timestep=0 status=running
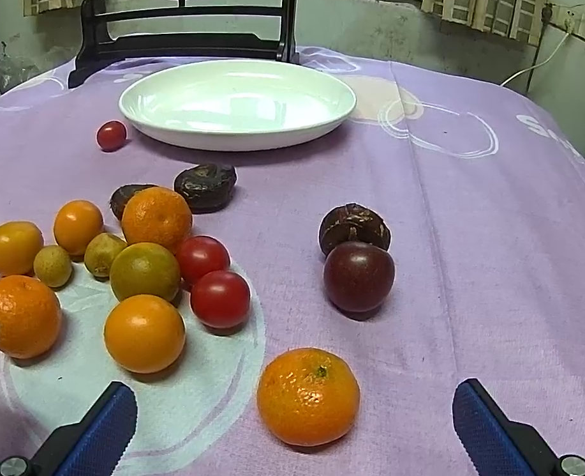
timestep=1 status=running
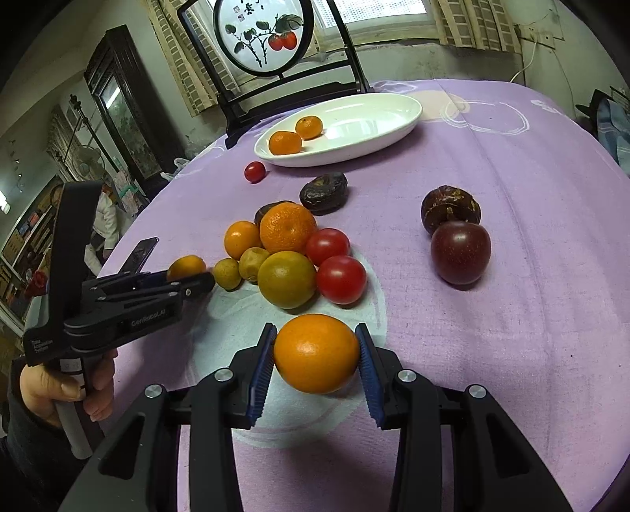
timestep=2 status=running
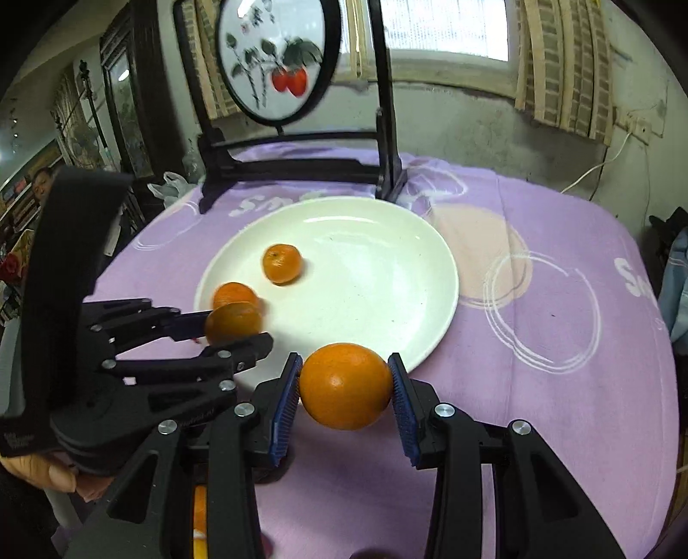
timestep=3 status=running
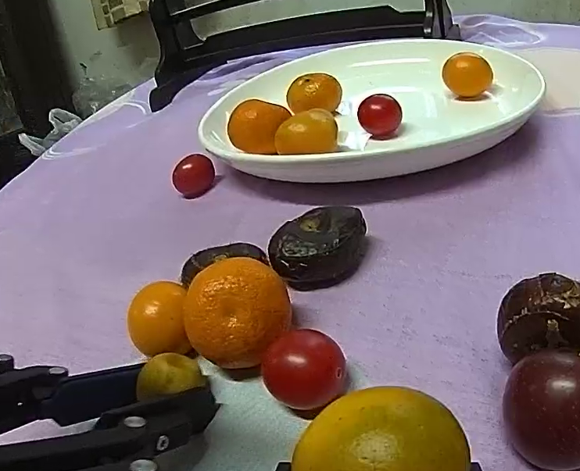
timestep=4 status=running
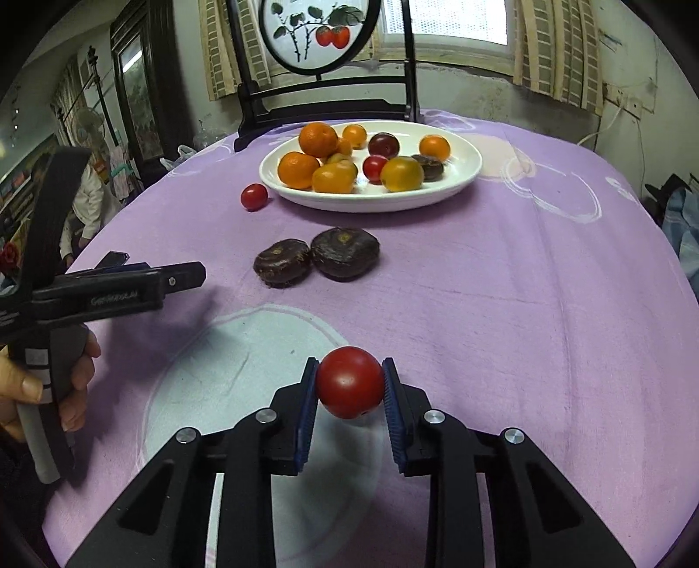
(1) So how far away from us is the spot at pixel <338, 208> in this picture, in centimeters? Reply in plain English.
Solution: From the viewpoint of this photo, the spot at pixel <338, 208> is 21.4 centimeters away.
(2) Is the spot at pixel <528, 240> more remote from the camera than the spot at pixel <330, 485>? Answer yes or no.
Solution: Yes.
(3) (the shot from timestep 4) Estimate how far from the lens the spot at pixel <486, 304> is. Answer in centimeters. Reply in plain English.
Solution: The spot at pixel <486, 304> has a depth from the camera of 16.2 centimeters.
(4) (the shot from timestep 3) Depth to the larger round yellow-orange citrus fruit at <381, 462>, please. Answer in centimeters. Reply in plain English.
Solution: The larger round yellow-orange citrus fruit at <381, 462> has a depth from the camera of 8.6 centimeters.
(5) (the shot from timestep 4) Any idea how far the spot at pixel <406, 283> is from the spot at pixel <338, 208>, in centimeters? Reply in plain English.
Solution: Between the spot at pixel <406, 283> and the spot at pixel <338, 208>, the distance is 8.7 centimeters.
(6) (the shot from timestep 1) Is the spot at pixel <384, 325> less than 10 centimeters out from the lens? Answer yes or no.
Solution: No.
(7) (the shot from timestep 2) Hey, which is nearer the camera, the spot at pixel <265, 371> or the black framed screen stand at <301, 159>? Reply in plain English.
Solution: In the comparison between the spot at pixel <265, 371> and the black framed screen stand at <301, 159>, the closer to the camera is the spot at pixel <265, 371>.
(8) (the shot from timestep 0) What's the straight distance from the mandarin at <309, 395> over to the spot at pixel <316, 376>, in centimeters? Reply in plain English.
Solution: The straight-line distance between the mandarin at <309, 395> and the spot at pixel <316, 376> is 0.9 centimeters.
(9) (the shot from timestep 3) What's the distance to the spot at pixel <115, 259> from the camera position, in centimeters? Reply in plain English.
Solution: The spot at pixel <115, 259> has a depth from the camera of 30.4 centimeters.
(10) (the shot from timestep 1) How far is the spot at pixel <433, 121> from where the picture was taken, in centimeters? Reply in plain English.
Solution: The camera's distance to the spot at pixel <433, 121> comes out to 27.4 centimeters.
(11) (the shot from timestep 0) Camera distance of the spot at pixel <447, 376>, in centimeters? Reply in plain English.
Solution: The spot at pixel <447, 376> appears at a camera distance of 18.4 centimeters.
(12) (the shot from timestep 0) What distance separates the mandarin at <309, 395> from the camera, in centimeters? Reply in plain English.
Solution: Looking through the camera, the mandarin at <309, 395> is about 14.3 centimeters away.
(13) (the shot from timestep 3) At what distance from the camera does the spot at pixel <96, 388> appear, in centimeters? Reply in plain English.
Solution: The camera is separated from the spot at pixel <96, 388> by 17.1 centimeters.
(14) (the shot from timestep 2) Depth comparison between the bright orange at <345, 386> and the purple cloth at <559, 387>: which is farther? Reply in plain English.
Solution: Between the purple cloth at <559, 387> and the bright orange at <345, 386>, the one that lies farther from the camera is the purple cloth.
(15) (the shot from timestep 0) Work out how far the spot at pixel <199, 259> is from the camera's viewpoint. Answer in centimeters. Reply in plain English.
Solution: Seen from the camera, the spot at pixel <199, 259> lies at a depth of 21.1 centimeters.
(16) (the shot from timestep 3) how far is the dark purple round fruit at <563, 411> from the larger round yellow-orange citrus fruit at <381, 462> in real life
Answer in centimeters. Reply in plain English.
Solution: A straight line from the larger round yellow-orange citrus fruit at <381, 462> to the dark purple round fruit at <563, 411> would be 6.2 centimeters long.
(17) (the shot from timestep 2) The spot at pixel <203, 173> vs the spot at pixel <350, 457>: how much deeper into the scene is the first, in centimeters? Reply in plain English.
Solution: The offset in depth of the spot at pixel <203, 173> relative to the spot at pixel <350, 457> is 105.7 centimeters.
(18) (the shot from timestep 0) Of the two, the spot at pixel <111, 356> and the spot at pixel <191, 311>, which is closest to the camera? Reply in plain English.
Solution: Of the two, the spot at pixel <111, 356> and the spot at pixel <191, 311>, the one nearest the camera is the spot at pixel <111, 356>.
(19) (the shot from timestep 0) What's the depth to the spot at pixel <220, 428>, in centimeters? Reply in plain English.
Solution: Relative to the camera, the spot at pixel <220, 428> sits at a depth of 15.6 centimeters.
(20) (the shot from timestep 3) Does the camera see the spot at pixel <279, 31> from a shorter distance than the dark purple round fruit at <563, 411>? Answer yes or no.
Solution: No.
